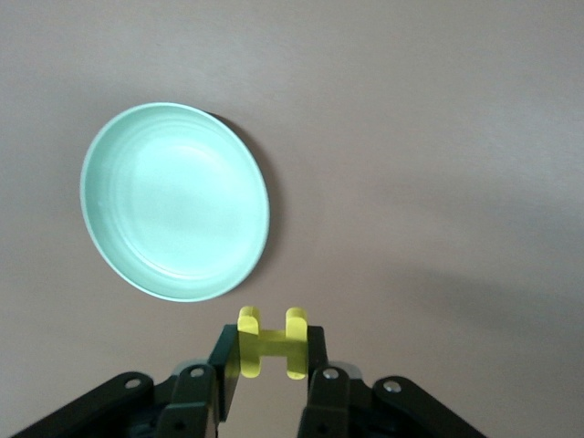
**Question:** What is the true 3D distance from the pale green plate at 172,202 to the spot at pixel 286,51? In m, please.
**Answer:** 0.186

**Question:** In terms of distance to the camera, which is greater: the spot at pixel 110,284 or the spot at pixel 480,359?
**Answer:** spot at pixel 110,284

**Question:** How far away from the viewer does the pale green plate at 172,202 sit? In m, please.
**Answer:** 0.369

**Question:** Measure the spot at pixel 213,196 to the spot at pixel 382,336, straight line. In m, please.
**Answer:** 0.227

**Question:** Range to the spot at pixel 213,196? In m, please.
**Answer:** 0.358

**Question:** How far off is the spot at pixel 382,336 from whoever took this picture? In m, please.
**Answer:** 0.368

